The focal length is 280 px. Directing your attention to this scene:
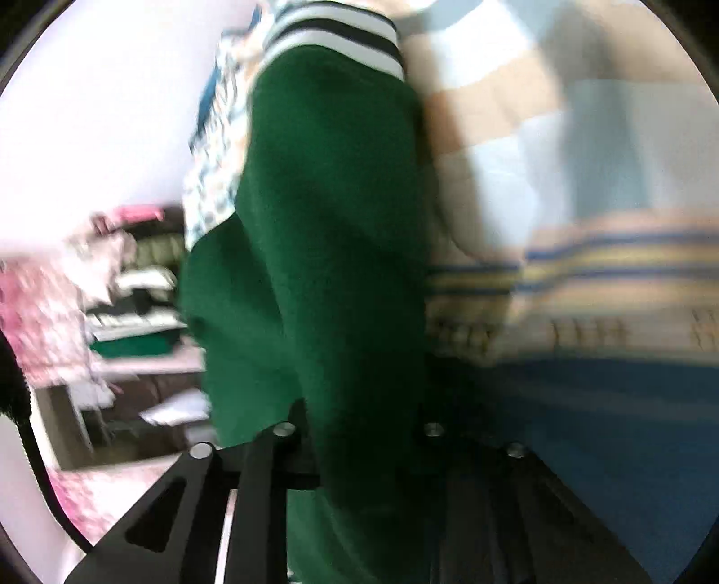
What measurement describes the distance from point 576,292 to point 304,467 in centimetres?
9.8

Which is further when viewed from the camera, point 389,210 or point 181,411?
point 181,411

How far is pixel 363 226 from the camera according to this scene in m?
0.080

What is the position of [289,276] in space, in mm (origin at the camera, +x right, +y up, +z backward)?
(-21, 8, -79)

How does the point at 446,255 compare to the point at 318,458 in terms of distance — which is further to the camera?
the point at 446,255

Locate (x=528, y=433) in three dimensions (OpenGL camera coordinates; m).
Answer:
(0.066, -0.051, -0.084)

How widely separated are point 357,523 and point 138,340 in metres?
1.832

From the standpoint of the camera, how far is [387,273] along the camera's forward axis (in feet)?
0.273

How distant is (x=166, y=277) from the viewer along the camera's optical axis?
4.457 ft

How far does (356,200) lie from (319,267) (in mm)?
23

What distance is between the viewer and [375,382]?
82mm

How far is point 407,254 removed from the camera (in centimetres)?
8.7

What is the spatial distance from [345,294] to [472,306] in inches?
1.96

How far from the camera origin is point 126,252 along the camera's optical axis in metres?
1.244

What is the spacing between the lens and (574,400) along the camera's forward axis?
7.0 cm

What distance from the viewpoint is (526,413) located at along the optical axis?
0.085 m

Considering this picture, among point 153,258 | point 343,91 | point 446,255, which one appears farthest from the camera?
point 153,258
